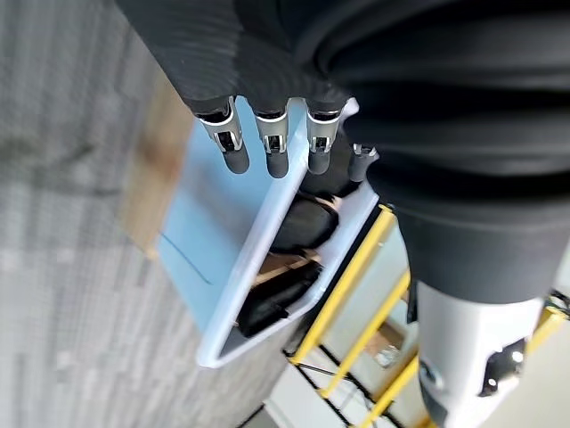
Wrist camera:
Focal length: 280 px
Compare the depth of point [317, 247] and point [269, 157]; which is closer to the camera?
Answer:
point [269, 157]
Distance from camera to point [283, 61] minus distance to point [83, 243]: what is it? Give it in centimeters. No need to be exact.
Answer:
-53
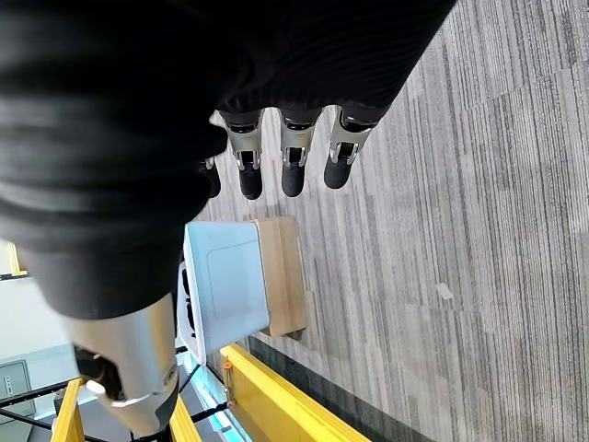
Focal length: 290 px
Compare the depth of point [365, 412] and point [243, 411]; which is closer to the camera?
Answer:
point [365, 412]
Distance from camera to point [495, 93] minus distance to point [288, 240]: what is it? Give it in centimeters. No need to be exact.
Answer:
-56
